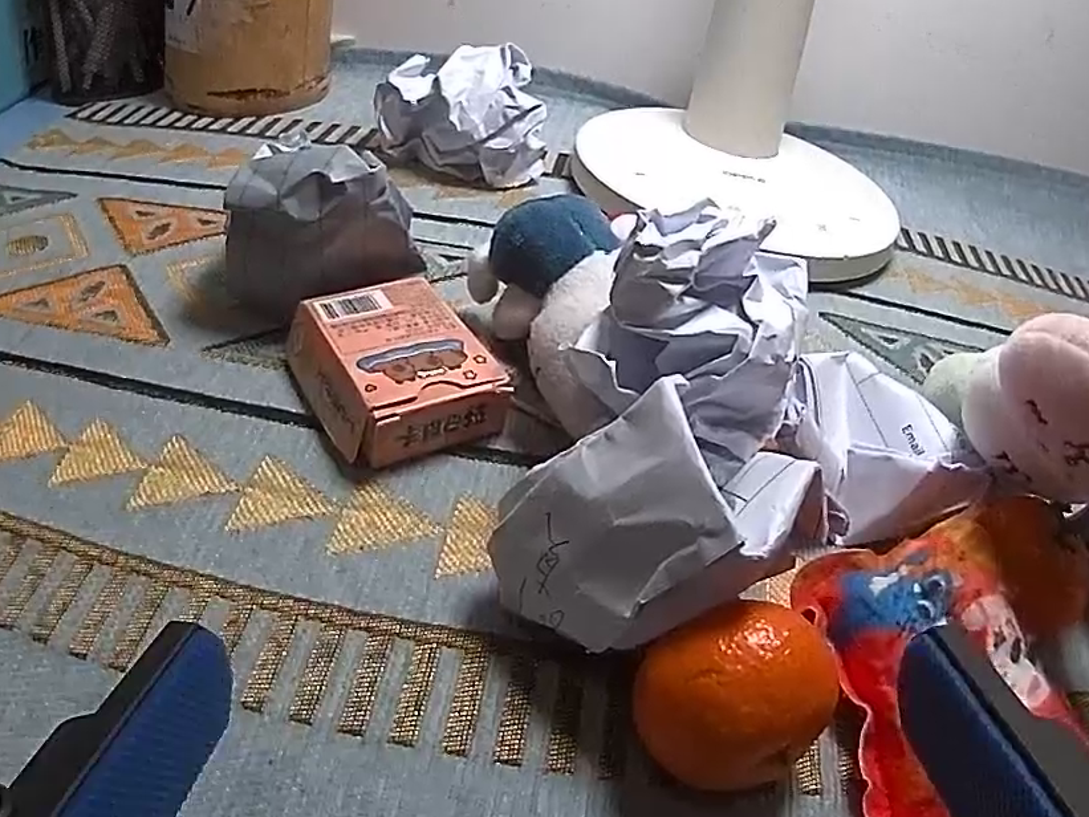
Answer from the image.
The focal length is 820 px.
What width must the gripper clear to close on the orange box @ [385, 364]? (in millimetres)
51
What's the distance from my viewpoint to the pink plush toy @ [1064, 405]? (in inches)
5.8
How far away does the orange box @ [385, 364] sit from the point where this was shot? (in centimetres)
20.9
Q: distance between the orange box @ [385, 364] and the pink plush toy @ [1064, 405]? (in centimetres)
16.3
